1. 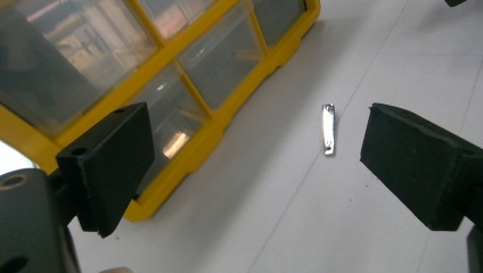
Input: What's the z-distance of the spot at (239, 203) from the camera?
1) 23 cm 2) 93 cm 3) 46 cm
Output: 1
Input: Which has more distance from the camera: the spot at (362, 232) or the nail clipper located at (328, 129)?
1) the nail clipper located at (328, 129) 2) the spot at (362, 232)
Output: 1
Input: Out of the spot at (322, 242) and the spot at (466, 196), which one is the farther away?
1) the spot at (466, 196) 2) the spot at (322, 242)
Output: 2
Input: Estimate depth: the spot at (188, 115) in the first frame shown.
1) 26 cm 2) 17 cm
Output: 1
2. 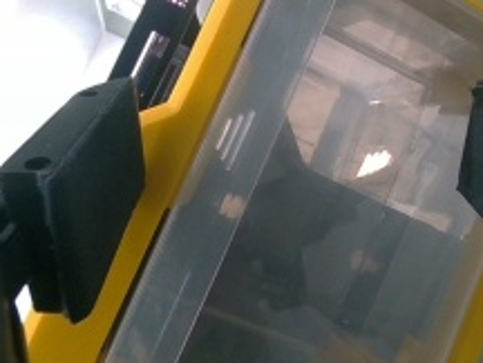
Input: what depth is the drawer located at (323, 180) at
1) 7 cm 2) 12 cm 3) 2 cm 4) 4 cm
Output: 2
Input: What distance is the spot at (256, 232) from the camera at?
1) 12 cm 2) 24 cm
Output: 1
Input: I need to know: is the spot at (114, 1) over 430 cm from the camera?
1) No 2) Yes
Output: 1
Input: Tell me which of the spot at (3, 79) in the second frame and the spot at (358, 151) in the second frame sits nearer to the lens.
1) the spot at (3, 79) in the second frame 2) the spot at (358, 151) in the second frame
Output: 2
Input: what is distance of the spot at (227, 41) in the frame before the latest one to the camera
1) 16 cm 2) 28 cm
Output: 2
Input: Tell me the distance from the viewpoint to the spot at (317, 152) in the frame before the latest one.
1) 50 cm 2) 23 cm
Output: 2
